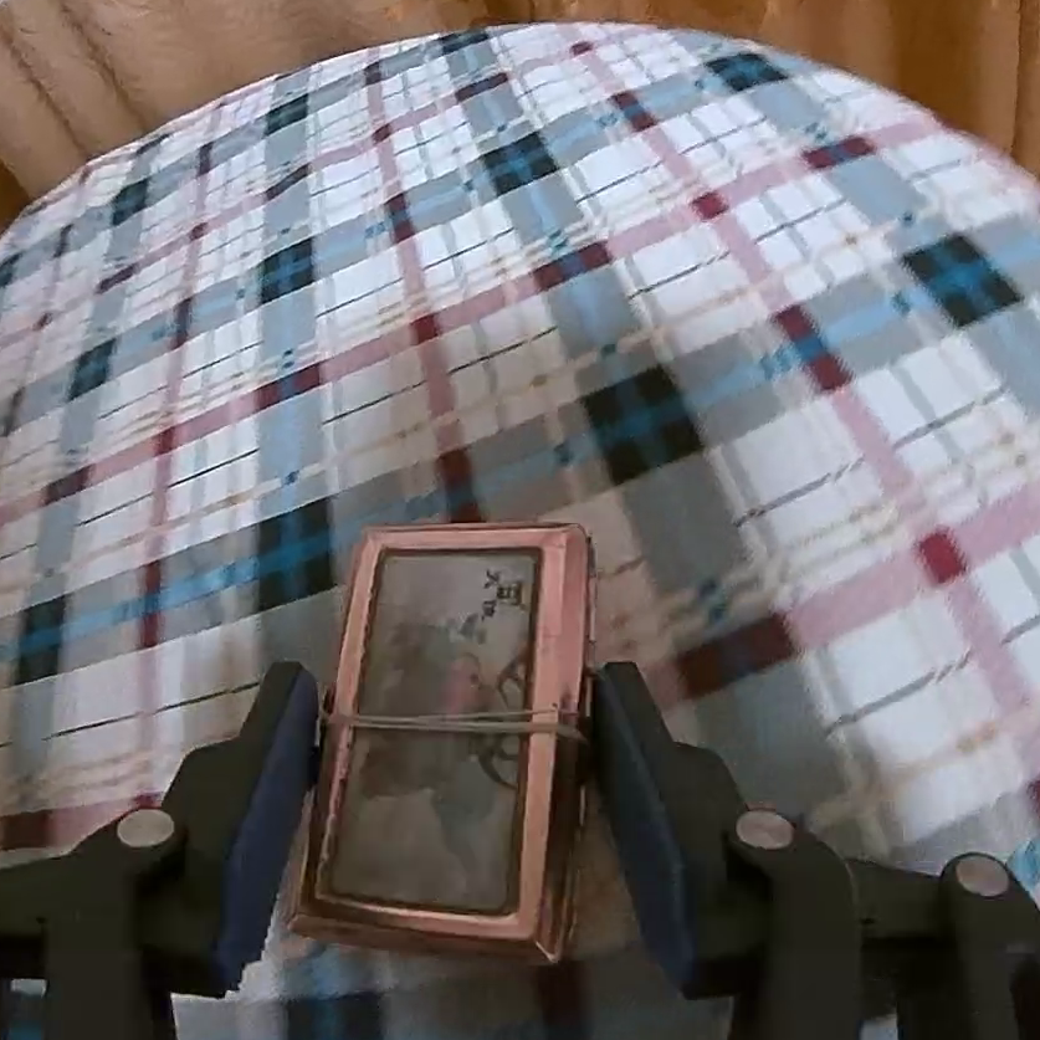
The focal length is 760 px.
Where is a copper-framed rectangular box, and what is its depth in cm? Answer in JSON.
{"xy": [400, 584], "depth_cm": 12.9}
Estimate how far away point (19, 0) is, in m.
0.311
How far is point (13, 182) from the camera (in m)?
0.421
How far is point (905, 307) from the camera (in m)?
0.140
